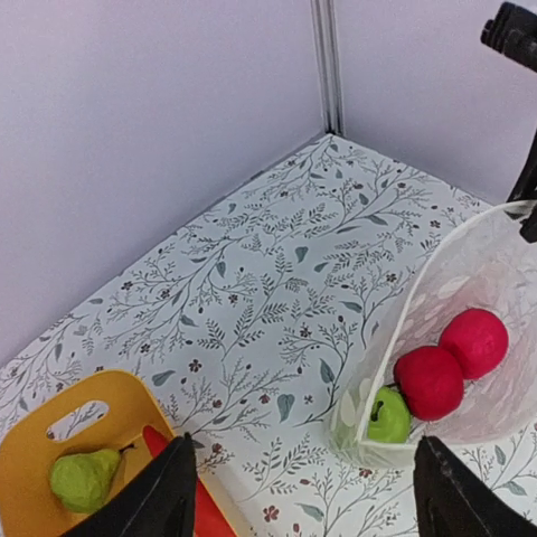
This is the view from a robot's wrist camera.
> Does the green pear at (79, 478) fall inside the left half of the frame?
Yes
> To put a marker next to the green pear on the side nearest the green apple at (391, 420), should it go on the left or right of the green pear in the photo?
Right
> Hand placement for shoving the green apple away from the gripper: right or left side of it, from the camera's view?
Left
